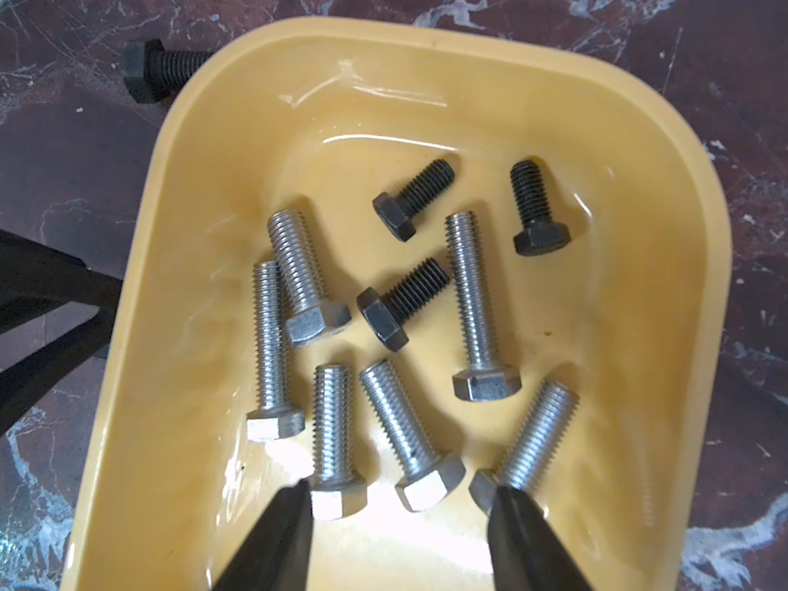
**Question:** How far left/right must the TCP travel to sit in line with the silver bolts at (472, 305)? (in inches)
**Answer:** Right: 1.1 inches.

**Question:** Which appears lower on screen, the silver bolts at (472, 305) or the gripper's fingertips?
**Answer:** The gripper's fingertips.

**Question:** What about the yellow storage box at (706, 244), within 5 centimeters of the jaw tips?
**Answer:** No.

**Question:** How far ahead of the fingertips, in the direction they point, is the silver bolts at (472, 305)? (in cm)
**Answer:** 8.8 centimeters.

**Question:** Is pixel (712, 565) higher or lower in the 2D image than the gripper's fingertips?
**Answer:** Lower.

